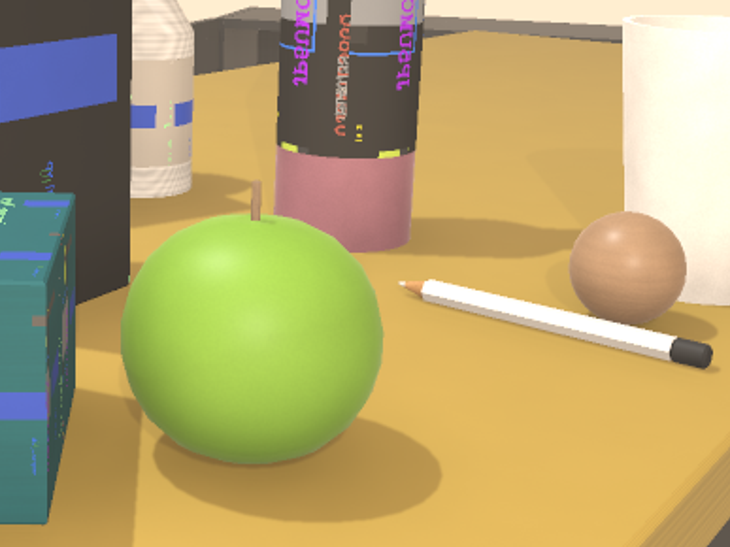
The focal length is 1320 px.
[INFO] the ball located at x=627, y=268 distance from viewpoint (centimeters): 46.1
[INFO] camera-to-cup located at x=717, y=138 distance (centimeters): 48.8
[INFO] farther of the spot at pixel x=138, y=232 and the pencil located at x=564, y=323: spot at pixel x=138, y=232
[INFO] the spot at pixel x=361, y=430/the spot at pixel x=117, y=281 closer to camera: spot at pixel x=361, y=430
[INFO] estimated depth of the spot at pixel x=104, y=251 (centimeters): 47.5
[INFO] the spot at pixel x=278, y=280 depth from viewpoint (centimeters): 32.1
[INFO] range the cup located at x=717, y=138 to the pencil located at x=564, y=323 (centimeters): 9.1
